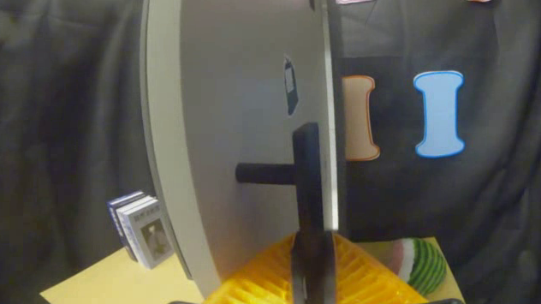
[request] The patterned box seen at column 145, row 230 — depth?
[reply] 80.8 cm.
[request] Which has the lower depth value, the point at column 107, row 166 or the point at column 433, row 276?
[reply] The point at column 433, row 276.
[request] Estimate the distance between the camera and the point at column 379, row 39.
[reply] 66.5 cm.
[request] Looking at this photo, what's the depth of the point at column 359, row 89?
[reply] 73.3 cm.
